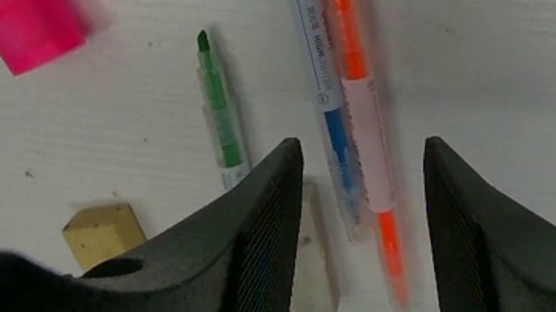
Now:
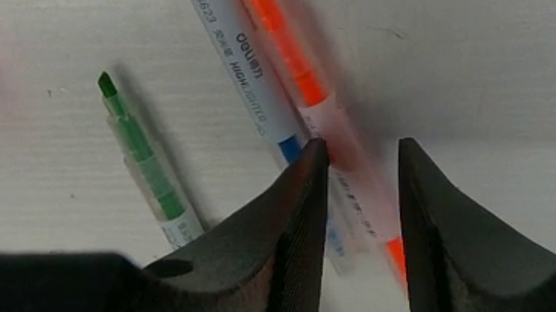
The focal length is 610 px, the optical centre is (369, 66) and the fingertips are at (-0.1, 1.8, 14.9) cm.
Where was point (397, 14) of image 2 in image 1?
[449, 12]
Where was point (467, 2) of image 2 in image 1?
[506, 8]
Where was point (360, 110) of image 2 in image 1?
[405, 88]
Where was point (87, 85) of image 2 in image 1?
[185, 41]
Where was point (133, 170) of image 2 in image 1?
[208, 117]
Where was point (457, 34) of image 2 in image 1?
[495, 34]
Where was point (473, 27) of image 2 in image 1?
[508, 29]
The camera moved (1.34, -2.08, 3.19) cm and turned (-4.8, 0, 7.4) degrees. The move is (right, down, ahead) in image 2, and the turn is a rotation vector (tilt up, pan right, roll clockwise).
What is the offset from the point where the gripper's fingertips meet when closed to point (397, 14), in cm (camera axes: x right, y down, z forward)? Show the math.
Same point in image 1: (449, 12)
Lens distortion: small
With the camera's turn undone = (449, 12) rotated by (4.8, 0, -7.4) degrees = (439, -50)
Disparity in y = -50 − 14 = -64 px
Pixels from centre = -50 − 66 = -116 px
Depth = (focal length × move down − pixels from centre × move ahead) ÷ disparity = (610 × (-2.08) − (-116) × 3.19) ÷ (-64) = (-1268.8 − (-370.04)) ÷ (-64) = -898.76 ÷ (-64) = 14.0 cm
Right of the camera = (x − centre x) × depth ÷ focal length = (397 − 369) × 14.0 ÷ 610 = 0.6 cm
Down from the camera = (y − centre y) × depth ÷ focal length = (14 − 66) × 14.0 ÷ 610 = -1.2 cm
Offset = (right, down, depth) − fingertips = (0.6, -1.2, 14.0) − (-0.1, 1.8, 14.9) = (0.7, -3.0, -0.9) cm
Would closing now pinch that exact spot? no
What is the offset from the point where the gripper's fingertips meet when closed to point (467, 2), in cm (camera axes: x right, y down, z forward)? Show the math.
Same point in image 1: (506, 8)
Lens distortion: small
With the camera's turn undone = (506, 8) rotated by (4.8, 0, -7.4) degrees = (496, -61)
Disparity in y = -61 − 2 = -63 px
Pixels from centre = -61 − 66 = -127 px
Depth = (focal length × move down − pixels from centre × move ahead) ÷ disparity = (610 × (-2.08) − (-127) × 3.19) ÷ (-63) = (-1268.8 − (-405.13)) ÷ (-63) = -863.67 ÷ (-63) = 13.7 cm
Right of the camera = (x − centre x) × depth ÷ focal length = (467 − 369) × 13.7 ÷ 610 = 2.2 cm
Down from the camera = (y − centre y) × depth ÷ focal length = (2 − 66) × 13.7 ÷ 610 = -1.4 cm
Offset = (right, down, depth) − fingertips = (2.2, -1.4, 13.7) − (-0.1, 1.8, 14.9) = (2.3, -3.2, -1.2) cm
Would closing now pinch that exact spot? no
